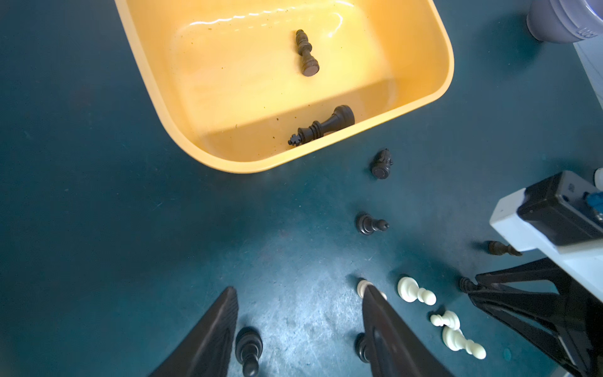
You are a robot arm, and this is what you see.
gripper advance to level with the small cream pawn located at (449, 319) - 3 inches.
left or right from the jaws to the yellow box located at (231, 92) - Left.
fingertip line-up move for the small cream pawn located at (449, 319) - Right: 6 inches; down: 5 inches.
fingers to the black pawn located at (367, 224) forward along the gripper's pointing direction - 4 inches.
forward end effector travel left to the yellow box located at (231, 92) - 6 inches.
L/R of the black pawn located at (367, 224) w.r.t. gripper - Right.
